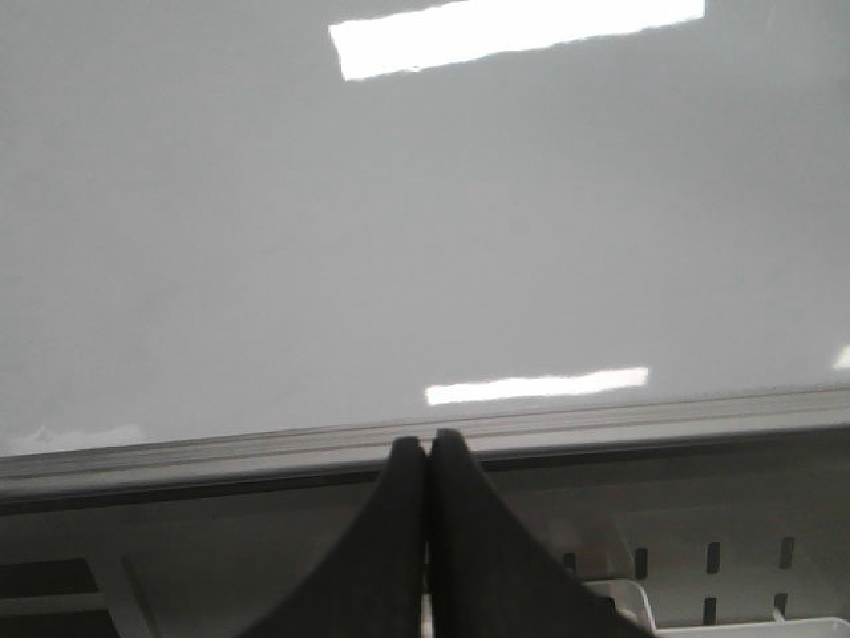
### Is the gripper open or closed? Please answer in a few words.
It appears closed.

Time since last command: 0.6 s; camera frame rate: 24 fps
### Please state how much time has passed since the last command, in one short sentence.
The time since the last command is 0.6 s.

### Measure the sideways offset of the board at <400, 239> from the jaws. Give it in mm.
It comes to 12 millimeters to the left.

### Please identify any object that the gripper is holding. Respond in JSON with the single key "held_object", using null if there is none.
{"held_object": null}

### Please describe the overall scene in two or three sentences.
A large, glossy, pale surface with a rail along its lower edge fills most of the view, and bright reflections are visible on it. Beneath the rail is a darker grey area, with a panel containing vertical slots at the lower right. Two dark gripper fingers extend upward from the bottom centre.

